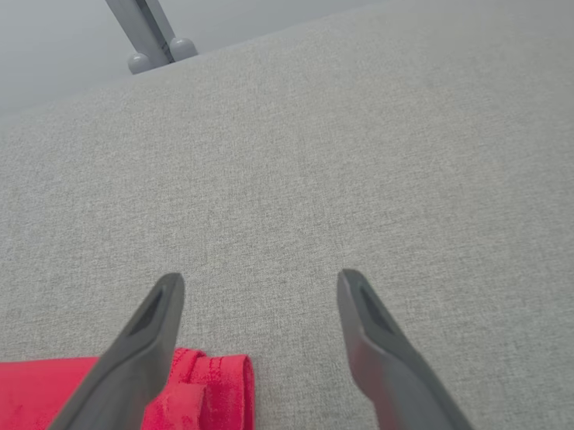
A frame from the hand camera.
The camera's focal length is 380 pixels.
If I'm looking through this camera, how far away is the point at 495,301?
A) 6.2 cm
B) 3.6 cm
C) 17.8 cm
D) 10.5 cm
C
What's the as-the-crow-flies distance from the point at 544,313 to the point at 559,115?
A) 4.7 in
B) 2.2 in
A
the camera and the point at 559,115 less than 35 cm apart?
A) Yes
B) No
A
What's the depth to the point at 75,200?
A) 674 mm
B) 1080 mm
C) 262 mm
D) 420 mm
C
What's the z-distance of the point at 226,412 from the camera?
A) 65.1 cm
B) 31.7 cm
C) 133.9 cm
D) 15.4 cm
D
